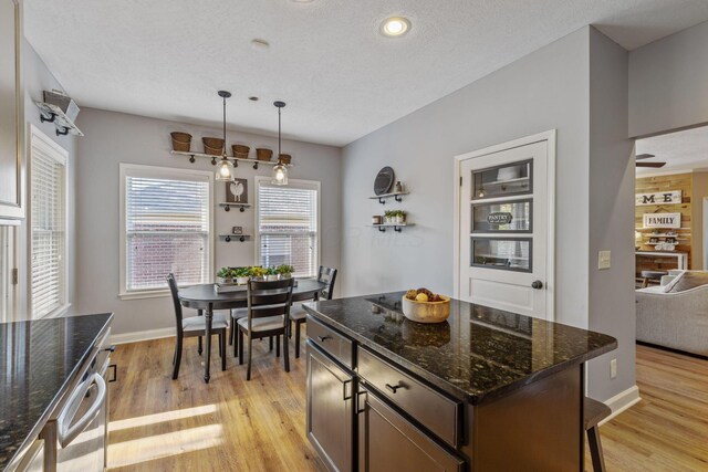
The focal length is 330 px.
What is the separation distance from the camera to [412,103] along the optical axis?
12.1ft

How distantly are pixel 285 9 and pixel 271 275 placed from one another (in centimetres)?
262

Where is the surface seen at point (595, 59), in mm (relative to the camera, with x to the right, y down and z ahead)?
(1693, -1240, 2330)

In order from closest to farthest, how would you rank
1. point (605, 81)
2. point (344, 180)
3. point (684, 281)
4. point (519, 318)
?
point (519, 318) < point (605, 81) < point (684, 281) < point (344, 180)

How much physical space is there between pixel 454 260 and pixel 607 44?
81.1 inches

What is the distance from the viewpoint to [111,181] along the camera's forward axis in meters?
3.98

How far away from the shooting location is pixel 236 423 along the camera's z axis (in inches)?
95.8

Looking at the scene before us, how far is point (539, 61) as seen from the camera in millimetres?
2598

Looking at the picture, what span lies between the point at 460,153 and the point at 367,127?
1664 millimetres

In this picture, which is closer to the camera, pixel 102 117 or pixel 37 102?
pixel 37 102

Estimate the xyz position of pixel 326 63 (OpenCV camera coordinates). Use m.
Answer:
(-0.23, -1.46, 2.82)

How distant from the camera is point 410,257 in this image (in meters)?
4.00

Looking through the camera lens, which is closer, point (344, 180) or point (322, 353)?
point (322, 353)

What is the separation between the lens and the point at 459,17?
7.27ft

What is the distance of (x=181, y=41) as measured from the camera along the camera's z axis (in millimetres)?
2496

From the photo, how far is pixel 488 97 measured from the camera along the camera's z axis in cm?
302

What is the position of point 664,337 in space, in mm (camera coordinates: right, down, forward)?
(3537, 1160, 3793)

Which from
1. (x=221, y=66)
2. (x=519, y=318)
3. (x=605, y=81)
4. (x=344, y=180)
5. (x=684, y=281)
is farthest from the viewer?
(x=344, y=180)

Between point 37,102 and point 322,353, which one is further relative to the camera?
point 37,102

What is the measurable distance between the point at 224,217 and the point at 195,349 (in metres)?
1.76

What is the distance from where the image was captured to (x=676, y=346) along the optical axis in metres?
3.71

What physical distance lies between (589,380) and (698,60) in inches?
92.2

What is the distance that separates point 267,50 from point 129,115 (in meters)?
2.53
